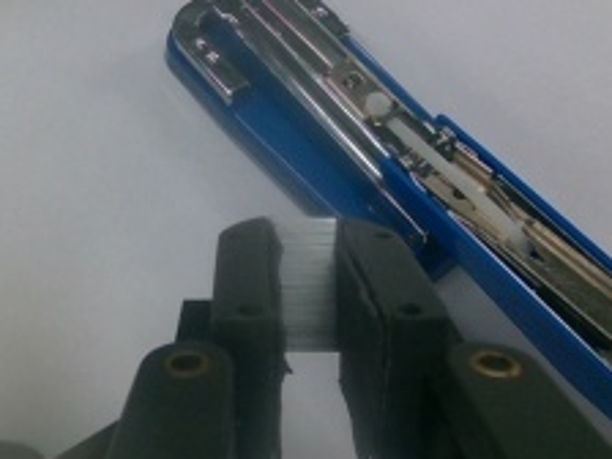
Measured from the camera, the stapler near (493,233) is 15.7 cm away.
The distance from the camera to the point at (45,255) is 18.4 cm.
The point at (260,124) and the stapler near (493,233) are 8.3 cm apart.
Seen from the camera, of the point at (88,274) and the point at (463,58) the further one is the point at (463,58).
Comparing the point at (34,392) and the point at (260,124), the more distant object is the point at (260,124).
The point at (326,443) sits 16.2 cm from the camera.
